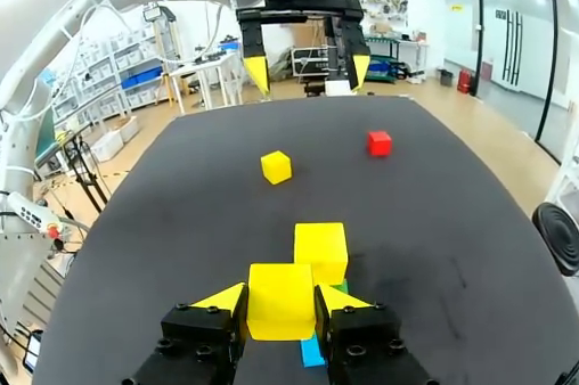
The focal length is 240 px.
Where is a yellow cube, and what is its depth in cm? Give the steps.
Pixel: (319, 240)
Opposite edges: (294, 253), (347, 253)
Apparent size = 347 - 294 = 53 px
True size ≈ 3.0 cm
Depth = focal length · true size / apparent size = 240 · 3.0 / 53 = 13.6 cm
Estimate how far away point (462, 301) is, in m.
0.169
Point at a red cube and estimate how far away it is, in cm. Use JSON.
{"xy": [380, 141], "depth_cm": 34.9}
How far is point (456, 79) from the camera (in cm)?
335.3
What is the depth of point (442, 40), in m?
3.206
